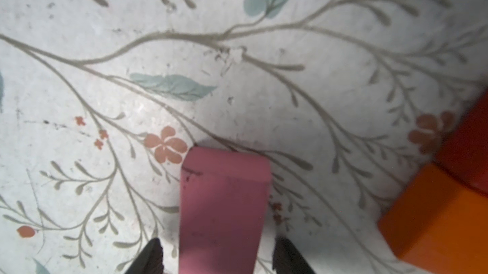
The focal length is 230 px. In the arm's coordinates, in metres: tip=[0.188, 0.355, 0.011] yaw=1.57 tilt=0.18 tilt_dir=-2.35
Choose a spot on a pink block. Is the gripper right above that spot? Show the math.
Pink block: pixel (224, 203)
Spot straight below the gripper: (223, 251)
Error right in the image ≈ 0.002 m
Error up in the image ≈ 0.033 m
Image right, in the arm's axes = (cos(yaw), sin(yaw)) = (cos(1.57), sin(1.57)) = (0.001, 1.000)
Image up, in the arm's axes = (-sin(yaw), cos(yaw)) = (-1.000, 0.001)
Move = error right * image right + error up * image up = 0.002 * (0.001, 1.000) + 0.033 * (-1.000, 0.001) = (-0.033, 0.002) m
Goal = tip + move = (0.188, 0.355) + (-0.033, 0.002) = (0.155, 0.357) m
Distance to move = sqrt((-0.033)^2 + 0.002^2) = 0.033 m
Lined up (within 0.02 m)? 0.033 >= 0.02, so no
